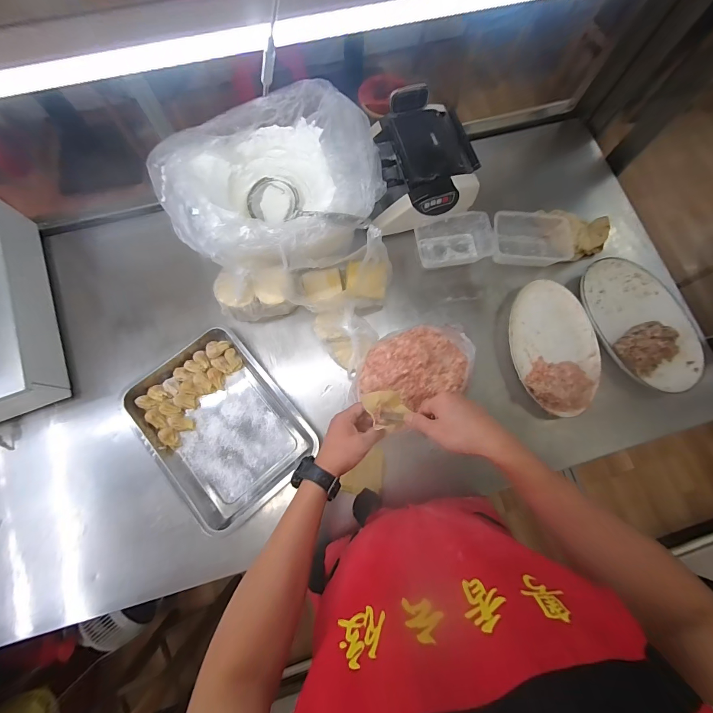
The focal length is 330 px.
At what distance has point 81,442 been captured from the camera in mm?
730

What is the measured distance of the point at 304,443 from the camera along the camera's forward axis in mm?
667

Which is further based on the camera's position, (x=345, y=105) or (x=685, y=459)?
(x=685, y=459)

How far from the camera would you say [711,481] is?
149.3 cm

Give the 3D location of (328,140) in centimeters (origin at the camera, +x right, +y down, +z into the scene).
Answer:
(-4.9, -38.8, 60.1)

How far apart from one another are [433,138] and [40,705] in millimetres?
1690

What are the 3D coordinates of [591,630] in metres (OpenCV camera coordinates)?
(0.177, 0.207, 0.253)

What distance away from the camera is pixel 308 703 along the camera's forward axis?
25.6 cm

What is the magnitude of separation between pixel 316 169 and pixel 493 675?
72.8 cm

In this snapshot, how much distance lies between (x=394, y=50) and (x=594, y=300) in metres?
1.570

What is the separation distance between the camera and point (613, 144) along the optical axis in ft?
2.679

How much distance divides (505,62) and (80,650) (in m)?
3.028

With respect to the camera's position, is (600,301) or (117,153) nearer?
(600,301)

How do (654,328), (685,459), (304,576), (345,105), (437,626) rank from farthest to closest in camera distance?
1. (685,459)
2. (654,328)
3. (345,105)
4. (304,576)
5. (437,626)

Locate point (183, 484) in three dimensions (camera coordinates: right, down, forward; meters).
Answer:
(-0.321, 0.237, 0.620)

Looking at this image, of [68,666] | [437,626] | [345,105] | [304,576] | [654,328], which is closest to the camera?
[437,626]

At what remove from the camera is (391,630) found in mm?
281

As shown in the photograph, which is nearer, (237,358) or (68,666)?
(237,358)

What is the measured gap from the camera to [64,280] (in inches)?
29.61

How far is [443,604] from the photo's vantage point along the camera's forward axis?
299 millimetres

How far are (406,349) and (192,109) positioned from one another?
2.066ft

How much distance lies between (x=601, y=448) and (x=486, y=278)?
427 mm

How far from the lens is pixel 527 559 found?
1.117 ft
